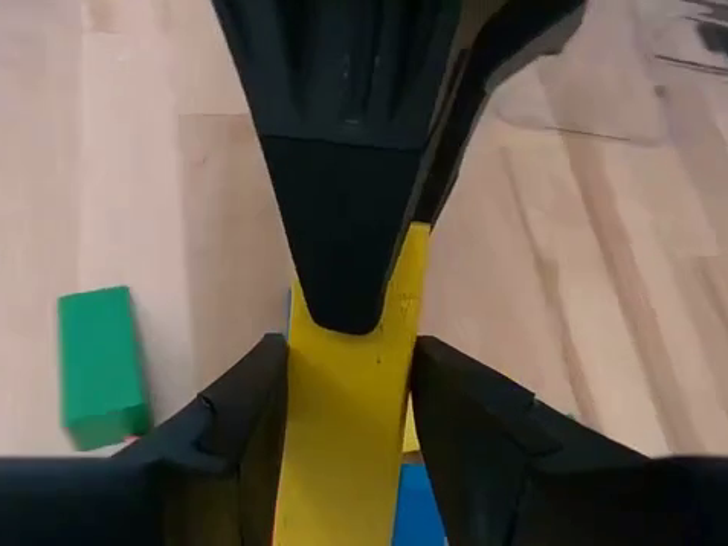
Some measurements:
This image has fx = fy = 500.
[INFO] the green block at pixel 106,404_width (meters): 0.03
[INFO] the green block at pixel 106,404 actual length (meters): 0.06
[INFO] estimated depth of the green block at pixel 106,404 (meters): 0.18
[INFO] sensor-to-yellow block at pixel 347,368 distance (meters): 0.09
